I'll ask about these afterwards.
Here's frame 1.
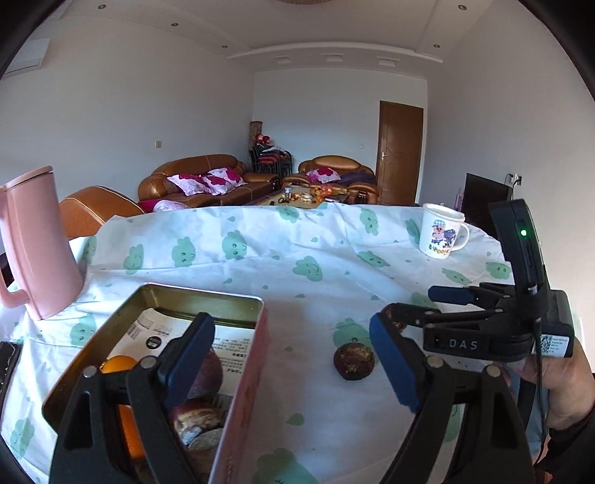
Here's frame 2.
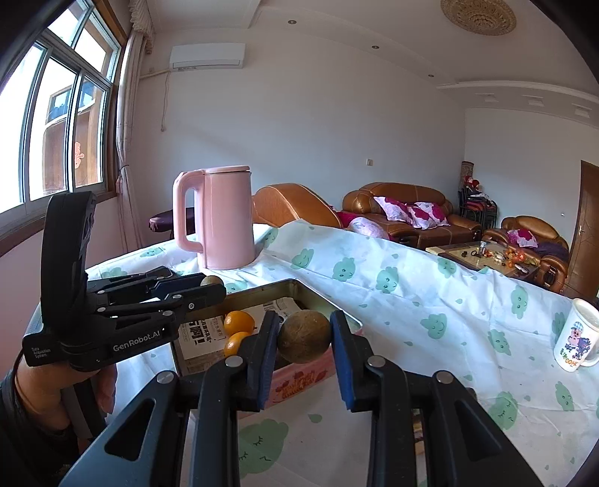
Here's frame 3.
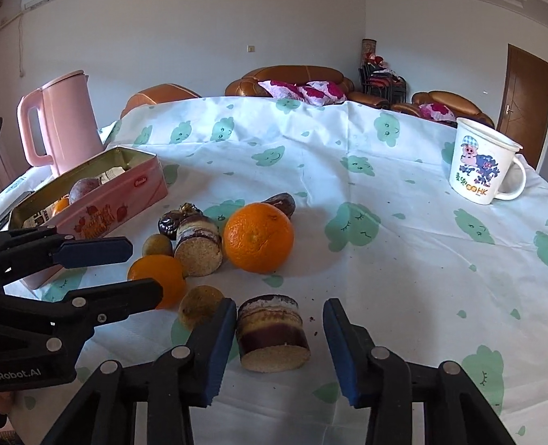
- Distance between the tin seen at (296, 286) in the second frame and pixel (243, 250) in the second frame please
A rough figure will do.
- 0.2 m
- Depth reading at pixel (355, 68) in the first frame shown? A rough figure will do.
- 3.2 m
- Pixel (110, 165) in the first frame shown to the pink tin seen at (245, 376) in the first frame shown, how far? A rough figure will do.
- 2.7 m
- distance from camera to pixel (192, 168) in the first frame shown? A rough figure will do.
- 2.6 m
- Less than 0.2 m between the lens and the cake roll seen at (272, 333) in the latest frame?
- yes
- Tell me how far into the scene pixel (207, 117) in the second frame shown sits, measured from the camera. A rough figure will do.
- 1.9 m
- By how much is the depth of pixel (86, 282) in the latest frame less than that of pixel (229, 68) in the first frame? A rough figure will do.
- 2.9 m
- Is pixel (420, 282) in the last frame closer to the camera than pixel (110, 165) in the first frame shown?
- yes
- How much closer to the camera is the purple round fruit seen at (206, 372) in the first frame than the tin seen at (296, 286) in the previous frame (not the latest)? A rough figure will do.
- 0.2 m
